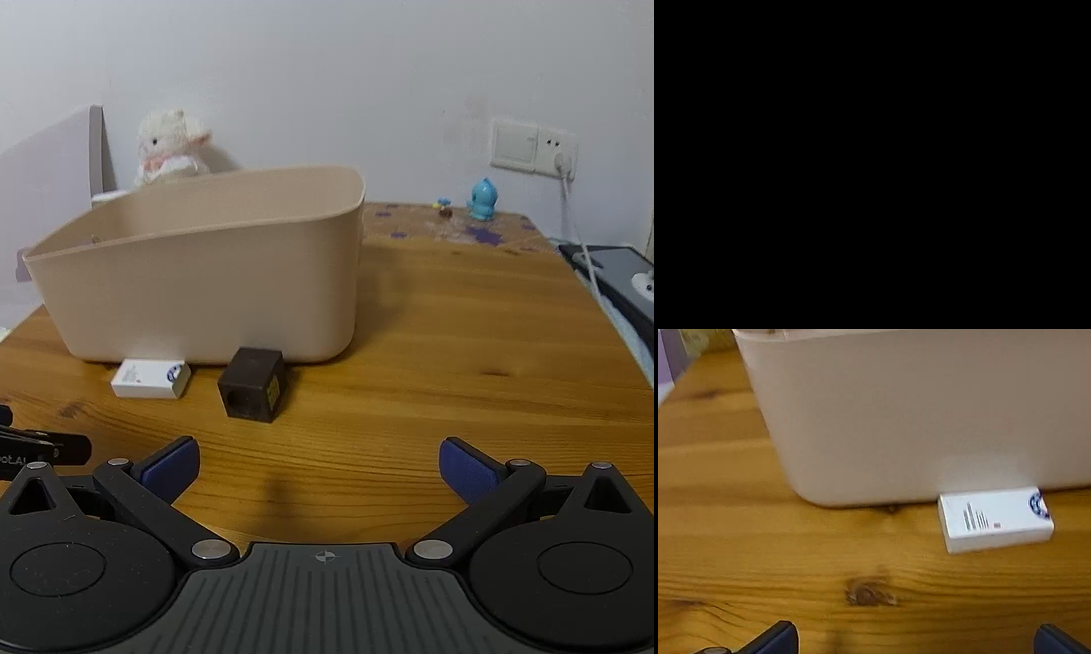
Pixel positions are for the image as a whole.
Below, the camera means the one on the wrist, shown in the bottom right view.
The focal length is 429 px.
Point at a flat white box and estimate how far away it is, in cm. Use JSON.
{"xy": [996, 518], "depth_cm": 22.8}
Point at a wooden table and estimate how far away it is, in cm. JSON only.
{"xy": [700, 518], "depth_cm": 25.7}
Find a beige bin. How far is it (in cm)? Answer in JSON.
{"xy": [985, 405], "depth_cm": 19.4}
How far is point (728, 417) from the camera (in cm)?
33.7
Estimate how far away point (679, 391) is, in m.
0.38
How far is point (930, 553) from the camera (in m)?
0.23
